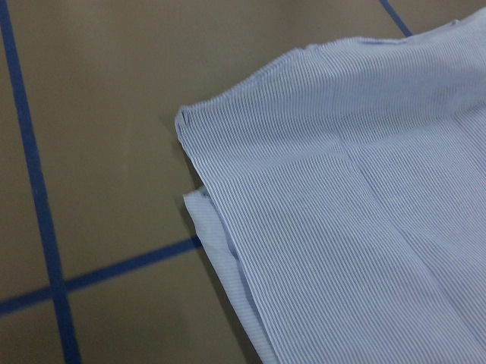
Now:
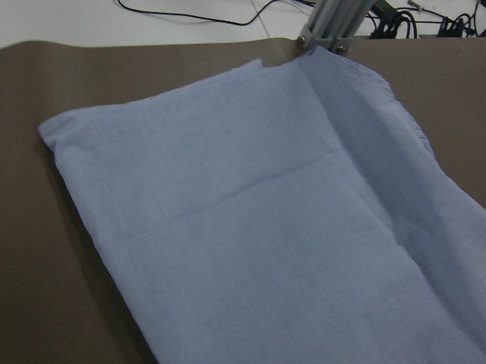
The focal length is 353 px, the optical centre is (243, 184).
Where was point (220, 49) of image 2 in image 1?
out of view
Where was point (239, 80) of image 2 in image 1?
out of view
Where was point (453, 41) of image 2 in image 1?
out of view
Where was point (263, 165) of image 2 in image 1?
out of view
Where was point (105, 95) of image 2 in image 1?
out of view
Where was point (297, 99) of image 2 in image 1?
out of view
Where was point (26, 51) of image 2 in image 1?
out of view
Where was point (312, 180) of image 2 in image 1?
out of view
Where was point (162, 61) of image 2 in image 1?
out of view
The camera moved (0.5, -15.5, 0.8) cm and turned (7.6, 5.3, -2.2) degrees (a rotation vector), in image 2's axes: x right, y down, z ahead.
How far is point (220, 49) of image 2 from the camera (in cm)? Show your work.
In image 1: out of view, so can't triangulate
Estimated depth: about 43.6 cm
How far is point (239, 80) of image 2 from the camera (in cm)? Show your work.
In image 1: out of view, so can't triangulate
Estimated depth: about 41.9 cm
